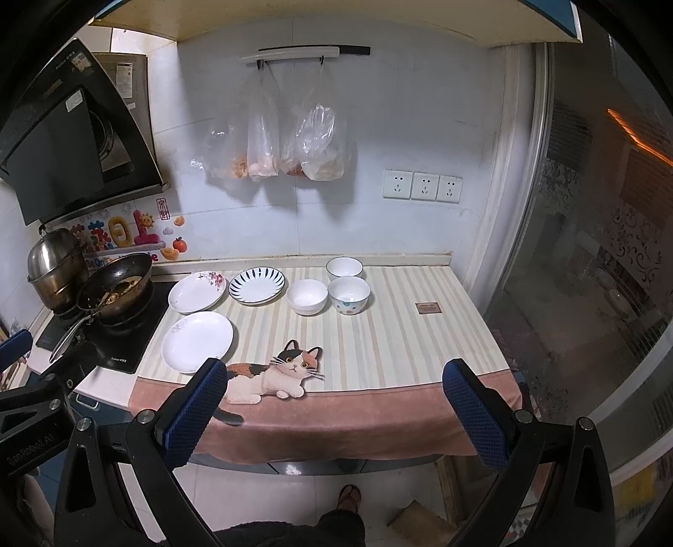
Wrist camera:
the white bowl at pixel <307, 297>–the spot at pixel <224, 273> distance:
35cm
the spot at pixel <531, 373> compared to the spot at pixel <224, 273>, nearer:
The spot at pixel <531, 373>
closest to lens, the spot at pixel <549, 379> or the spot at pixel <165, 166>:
The spot at pixel <549, 379>
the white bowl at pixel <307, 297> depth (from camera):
76cm
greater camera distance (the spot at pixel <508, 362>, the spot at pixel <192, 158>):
The spot at pixel <508, 362>
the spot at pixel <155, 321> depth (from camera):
67cm
